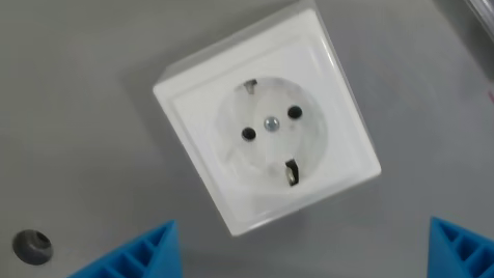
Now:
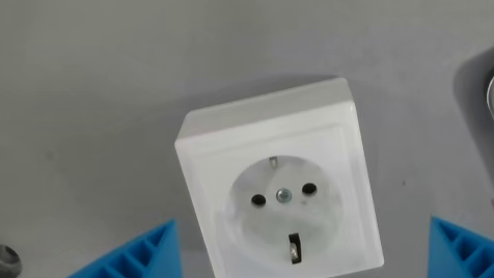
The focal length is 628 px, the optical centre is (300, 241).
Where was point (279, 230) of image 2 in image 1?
[275, 160]
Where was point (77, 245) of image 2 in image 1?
[95, 220]
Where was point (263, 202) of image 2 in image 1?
[253, 135]
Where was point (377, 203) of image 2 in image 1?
[372, 119]
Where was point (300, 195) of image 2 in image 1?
[287, 120]
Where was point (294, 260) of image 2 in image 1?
[291, 183]
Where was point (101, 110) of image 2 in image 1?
[86, 83]
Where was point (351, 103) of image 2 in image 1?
[313, 10]
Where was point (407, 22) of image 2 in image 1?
out of view
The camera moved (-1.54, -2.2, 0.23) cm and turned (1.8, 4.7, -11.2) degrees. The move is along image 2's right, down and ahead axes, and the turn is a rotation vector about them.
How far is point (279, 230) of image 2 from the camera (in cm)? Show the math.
Match in image 1: (275, 160)
Lens distortion: small
Corrected for the turn = (275, 160) rotated by (-1.8, -4.7, 11.2) degrees = (238, 171)
Disparity in y = 171 - 230 = -59 px
Pixels from centre = 171 - 241 = -70 px
Depth = (focal length * move down - pixels from centre * move ahead) / disparity = (628 * (-2.2) - (-70) * 0.23) / (-59) = (-1381.6 - (-16.1)) / (-59) = -1365.5 / (-59) = 23.1 cm
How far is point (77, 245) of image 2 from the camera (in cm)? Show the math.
Match in image 1: (95, 220)
Lens distortion: small
Corrected for the turn = (95, 220) rotated by (-1.8, -4.7, 11.2) degrees = (43, 194)
Disparity in y = 194 - 245 = -51 px
Pixels from centre = 194 - 241 = -47 px
Depth = (focal length * move down - pixels from centre * move ahead) / disparity = (628 * (-2.2) - (-47) * 0.23) / (-51) = (-1381.6 - (-10.81)) / (-51) = -1370.79 / (-51) = 26.9 cm
